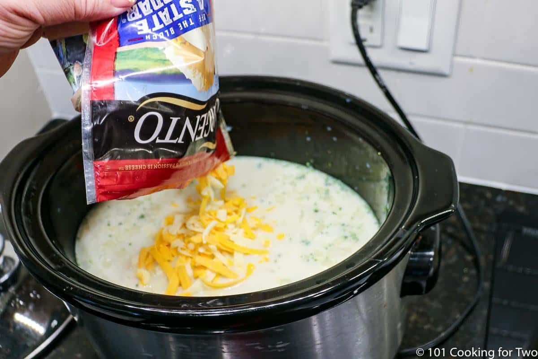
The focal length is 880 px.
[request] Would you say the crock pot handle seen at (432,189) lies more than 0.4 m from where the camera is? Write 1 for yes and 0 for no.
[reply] 1
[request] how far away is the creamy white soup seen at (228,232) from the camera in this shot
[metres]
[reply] 0.825 m
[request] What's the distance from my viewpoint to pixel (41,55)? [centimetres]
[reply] 109.3 cm
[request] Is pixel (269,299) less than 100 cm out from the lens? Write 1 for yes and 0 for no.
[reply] 1
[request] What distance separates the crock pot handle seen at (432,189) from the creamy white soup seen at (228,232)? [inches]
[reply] 8.2 in
